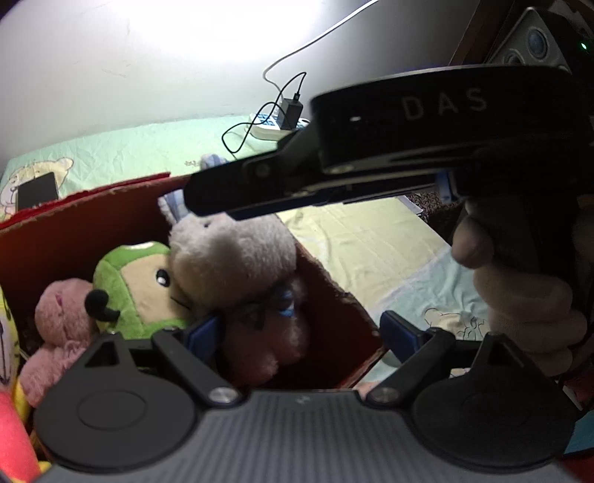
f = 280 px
Input: Which object lies further away from the lens, the surface at (131, 81) or the surface at (528, 239)?
Output: The surface at (131, 81).
Input: Would you say the surface at (453, 273) sits under 80 cm away from the camera? (yes/no)
Output: Yes.
Input: Guess how far the surface at (215, 241) is from the lens.
Output: 14.0 cm.
Input: Say whether the surface at (479, 249) is located less than 15 cm from the camera that shot this. (yes/no)
Output: Yes.
Input: For this image, determine the depth of the surface at (146, 344).
Output: 8.4 cm.
Input: Is the surface at (240, 138) more distant from the camera than 30 cm? (yes/no)
Output: Yes.
Input: What's the straight distance from the surface at (215, 241) over to the surface at (131, 81)?
Output: 51.5 cm.
